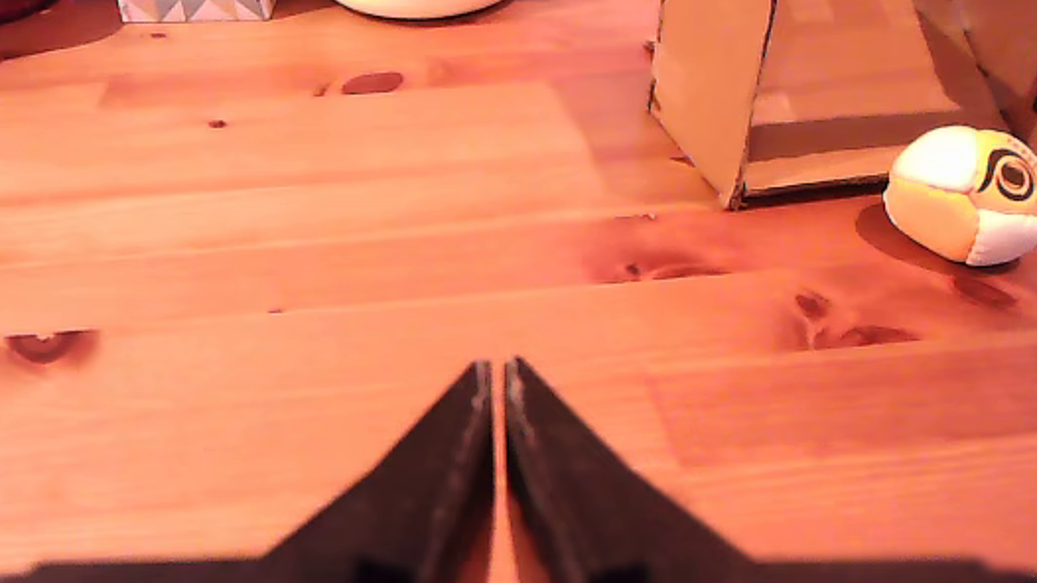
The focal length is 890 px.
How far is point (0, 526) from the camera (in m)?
0.274
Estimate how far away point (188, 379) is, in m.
0.325
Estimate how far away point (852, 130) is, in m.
0.432
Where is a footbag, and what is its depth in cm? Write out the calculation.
Location: (968, 192)
Endpoints: (951, 261), (988, 131)
Size in the image = sqrt((988 - 951)**2 + (261 - 131)**2) = 135 px
Physical size ~ 5.4 cm
Distance = focal length * physical size / size in the image = 890 * 5.4 / 135 = 35.6 cm
